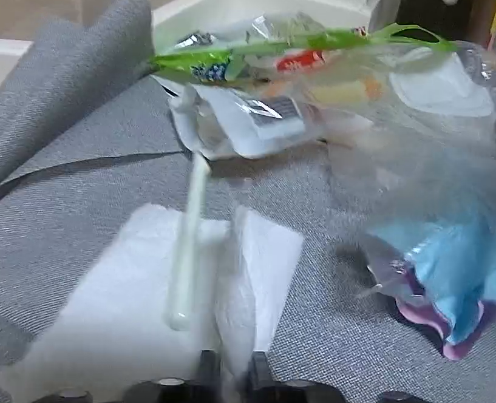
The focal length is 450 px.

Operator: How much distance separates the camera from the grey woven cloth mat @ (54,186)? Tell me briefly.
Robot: 0.233 m.
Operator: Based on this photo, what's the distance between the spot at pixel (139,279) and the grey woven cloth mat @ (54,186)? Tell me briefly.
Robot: It comes to 0.080 m.
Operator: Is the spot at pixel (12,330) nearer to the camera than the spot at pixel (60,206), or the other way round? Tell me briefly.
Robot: The spot at pixel (12,330), it seems.
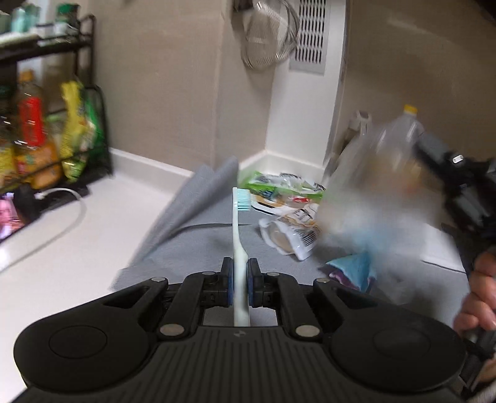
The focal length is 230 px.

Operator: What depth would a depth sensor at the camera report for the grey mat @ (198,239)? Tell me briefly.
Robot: Somewhere near 0.320 m.
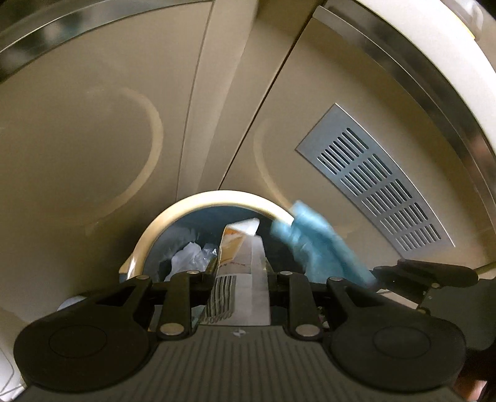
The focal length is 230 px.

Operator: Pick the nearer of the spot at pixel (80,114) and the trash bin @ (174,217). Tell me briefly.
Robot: The nearer one is the spot at pixel (80,114).
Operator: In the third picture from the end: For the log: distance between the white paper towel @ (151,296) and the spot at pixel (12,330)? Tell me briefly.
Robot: 0.063 m or so.
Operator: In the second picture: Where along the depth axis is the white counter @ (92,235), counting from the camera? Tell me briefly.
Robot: Looks like 0.321 m.
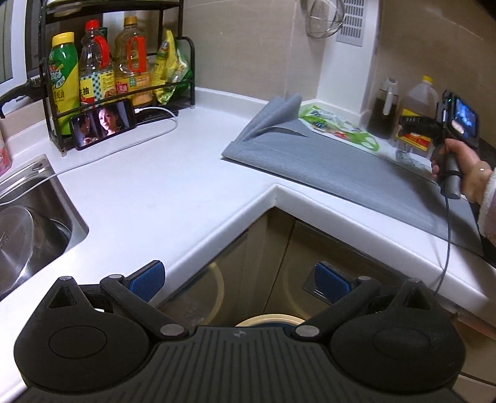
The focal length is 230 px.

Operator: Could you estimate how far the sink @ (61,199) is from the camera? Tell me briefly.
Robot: I'd estimate 0.302 m.
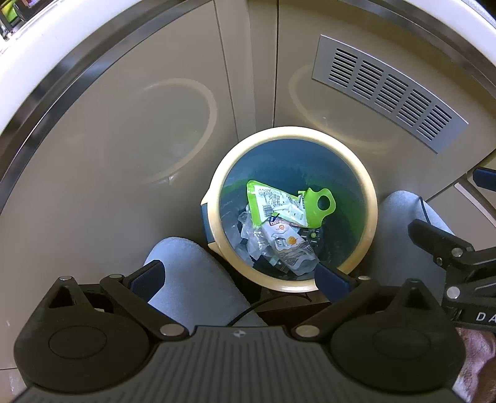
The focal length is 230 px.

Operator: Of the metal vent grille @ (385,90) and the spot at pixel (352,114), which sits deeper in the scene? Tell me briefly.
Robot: The spot at pixel (352,114).
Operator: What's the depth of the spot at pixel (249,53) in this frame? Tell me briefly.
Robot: Its depth is about 0.320 m.
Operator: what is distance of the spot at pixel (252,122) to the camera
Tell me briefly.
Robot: Around 0.488 m.
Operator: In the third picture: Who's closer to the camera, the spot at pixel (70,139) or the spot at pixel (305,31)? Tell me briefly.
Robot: The spot at pixel (70,139) sits closer.
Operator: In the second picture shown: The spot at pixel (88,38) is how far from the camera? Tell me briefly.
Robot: 0.340 m.
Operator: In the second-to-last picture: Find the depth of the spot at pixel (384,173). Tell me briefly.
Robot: Approximately 0.402 m.
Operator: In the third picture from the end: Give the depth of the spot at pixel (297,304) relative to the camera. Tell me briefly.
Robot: Its depth is about 0.075 m.
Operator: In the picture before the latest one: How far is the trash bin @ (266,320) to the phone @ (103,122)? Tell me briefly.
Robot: I get 0.600 m.
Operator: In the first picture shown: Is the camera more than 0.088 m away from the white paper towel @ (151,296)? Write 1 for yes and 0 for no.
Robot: 1
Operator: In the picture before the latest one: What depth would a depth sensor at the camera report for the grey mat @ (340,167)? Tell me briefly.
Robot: About 0.392 m from the camera.
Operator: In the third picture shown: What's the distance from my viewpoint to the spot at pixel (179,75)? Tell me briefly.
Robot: Roughly 0.160 m from the viewpoint.
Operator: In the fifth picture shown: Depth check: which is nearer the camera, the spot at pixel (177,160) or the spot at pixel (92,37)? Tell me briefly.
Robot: The closer one is the spot at pixel (92,37).
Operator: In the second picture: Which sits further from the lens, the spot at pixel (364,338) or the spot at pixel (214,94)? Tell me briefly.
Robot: Farther: the spot at pixel (214,94)
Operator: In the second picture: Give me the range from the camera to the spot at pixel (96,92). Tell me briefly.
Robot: Approximately 0.398 m.
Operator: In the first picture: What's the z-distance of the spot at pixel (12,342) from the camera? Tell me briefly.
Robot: The camera is 0.161 m from the spot at pixel (12,342).
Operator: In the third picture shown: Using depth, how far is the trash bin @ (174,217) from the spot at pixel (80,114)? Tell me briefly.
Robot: Just about 0.223 m.
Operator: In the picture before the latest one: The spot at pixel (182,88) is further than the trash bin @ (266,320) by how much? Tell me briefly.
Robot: Around 0.097 m, I think.
